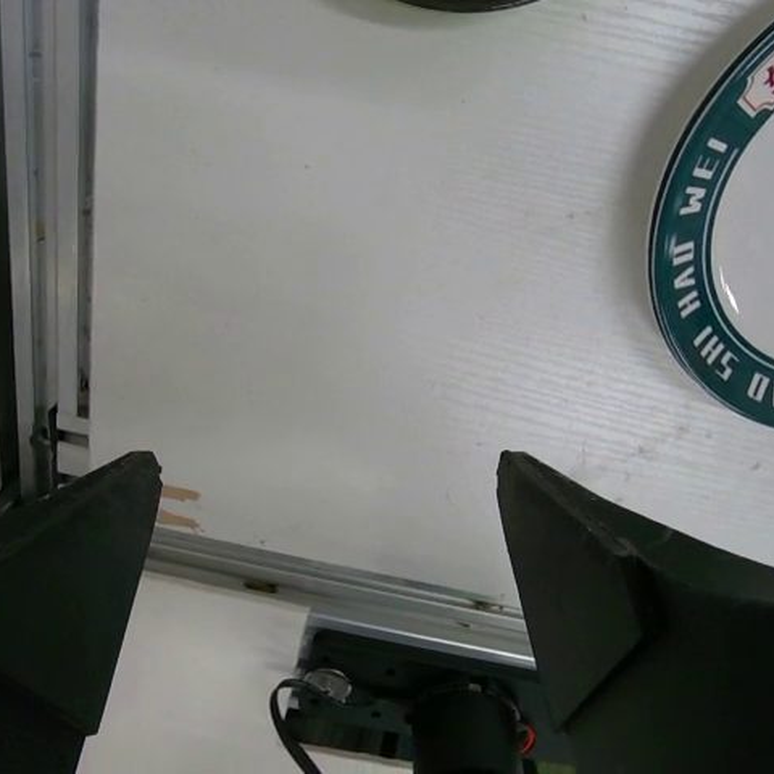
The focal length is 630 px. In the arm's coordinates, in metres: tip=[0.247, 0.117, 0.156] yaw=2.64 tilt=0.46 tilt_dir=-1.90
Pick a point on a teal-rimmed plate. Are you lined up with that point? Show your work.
Teal-rimmed plate: at (753, 245)
Going straight down, the gripper lands at: (362, 296)
Error right in the picture ≈ 0.156 m
Error up in the picture ≈ 0.027 m
Picture right, in the arm's axes = (cos(yaw), sin(yaw)) = (cos(2.64), sin(2.64)) = (-0.877, 0.481)
Picture up, in the arm's axes = (-sin(yaw), cos(yaw)) = (-0.481, -0.877)
Move = error right · picture right + error up · picture up = 0.156 · (-0.877, 0.481) + 0.027 · (-0.481, -0.877) = (-0.150, 0.051) m
Goal = tip + move = (0.247, 0.117) + (-0.150, 0.051) = (0.097, 0.168) m
Length of the move = √((-0.150)² + 0.051²) = 0.158 m
Lined up (within 0.02 m)? 0.158 ≥ 0.02, so no
